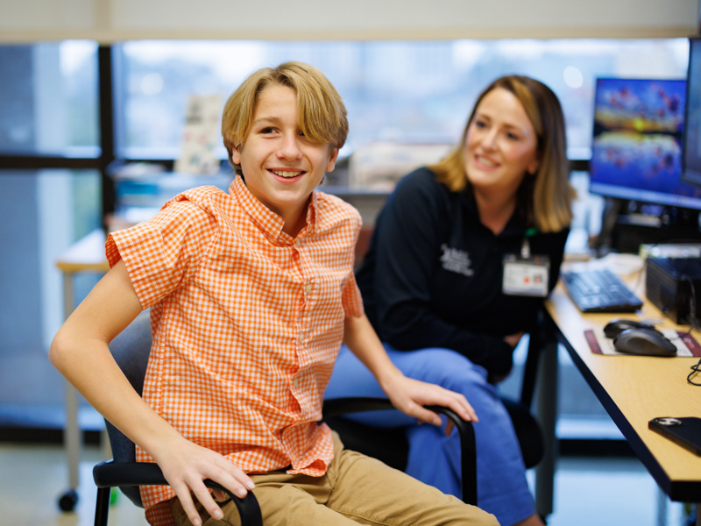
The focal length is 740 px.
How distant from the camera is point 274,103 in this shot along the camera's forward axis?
130 cm

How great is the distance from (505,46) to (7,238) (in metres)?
2.05

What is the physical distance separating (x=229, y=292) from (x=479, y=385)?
657mm

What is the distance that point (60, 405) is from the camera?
2.99 metres

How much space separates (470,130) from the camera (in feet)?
6.63

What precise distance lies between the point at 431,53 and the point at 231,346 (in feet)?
5.84

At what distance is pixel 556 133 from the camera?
2020 millimetres

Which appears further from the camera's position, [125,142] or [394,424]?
[125,142]

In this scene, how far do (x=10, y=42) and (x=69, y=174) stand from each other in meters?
0.51

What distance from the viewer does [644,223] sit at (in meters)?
2.40

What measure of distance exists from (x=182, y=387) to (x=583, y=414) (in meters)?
2.12

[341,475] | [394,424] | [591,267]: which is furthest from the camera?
[591,267]

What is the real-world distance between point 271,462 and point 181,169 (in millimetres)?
1426

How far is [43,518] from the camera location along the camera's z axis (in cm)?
233

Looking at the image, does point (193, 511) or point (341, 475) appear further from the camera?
point (341, 475)

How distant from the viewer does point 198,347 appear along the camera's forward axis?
1.28 meters

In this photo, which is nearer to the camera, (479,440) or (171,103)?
(479,440)

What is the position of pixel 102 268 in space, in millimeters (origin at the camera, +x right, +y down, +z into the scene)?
(-740, 17, 2205)

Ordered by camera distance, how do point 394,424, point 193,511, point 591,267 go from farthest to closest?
point 591,267
point 394,424
point 193,511

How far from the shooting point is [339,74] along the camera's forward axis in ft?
9.08

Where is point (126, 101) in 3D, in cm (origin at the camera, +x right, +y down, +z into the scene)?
(-86, -62, 282)

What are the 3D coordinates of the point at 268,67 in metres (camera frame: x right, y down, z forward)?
(-0.15, -0.36, 1.35)

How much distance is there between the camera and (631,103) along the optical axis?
2.34 metres
